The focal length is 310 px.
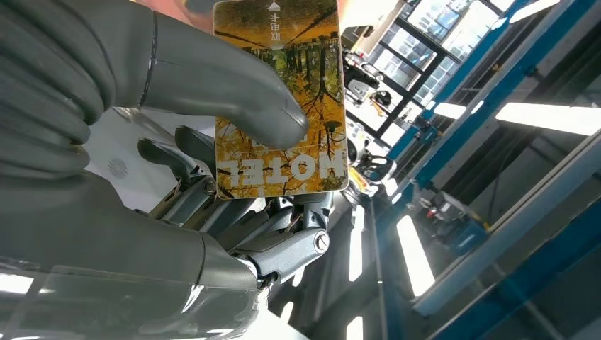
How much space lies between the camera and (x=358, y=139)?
1885 millimetres

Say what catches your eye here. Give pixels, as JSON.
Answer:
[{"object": "key card", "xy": [319, 106]}]
